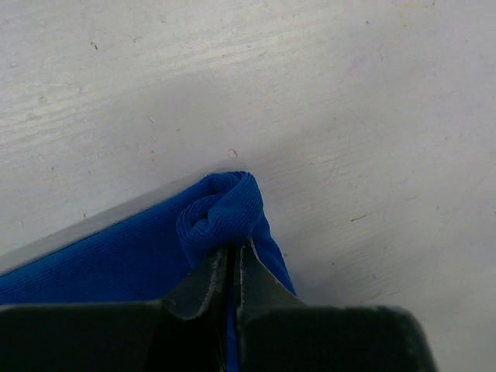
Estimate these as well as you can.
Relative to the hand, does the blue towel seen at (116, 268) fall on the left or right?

left

